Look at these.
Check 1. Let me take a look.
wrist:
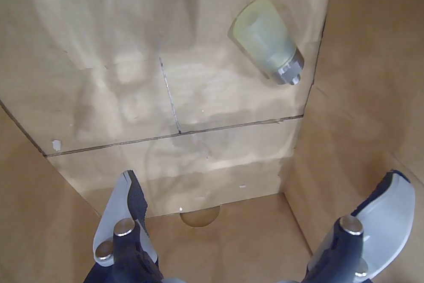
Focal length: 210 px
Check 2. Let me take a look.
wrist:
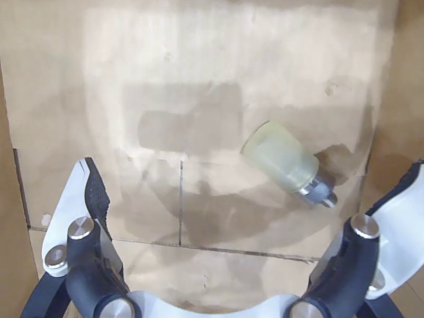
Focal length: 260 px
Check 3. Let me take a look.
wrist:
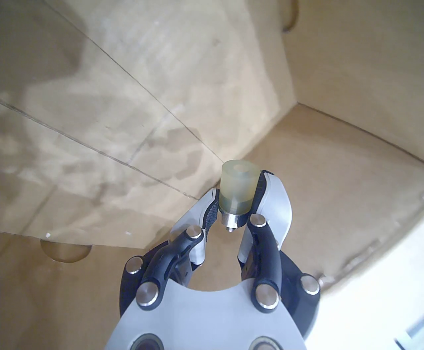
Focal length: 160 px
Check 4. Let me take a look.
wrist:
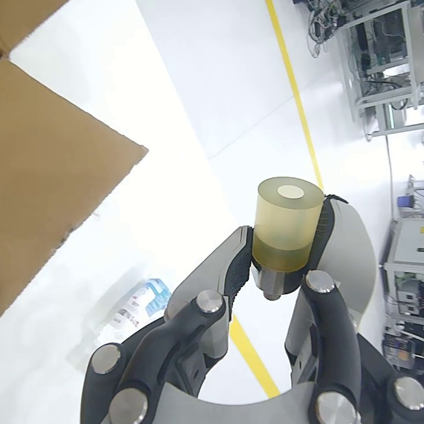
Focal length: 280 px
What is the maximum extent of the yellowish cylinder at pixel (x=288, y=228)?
37 mm
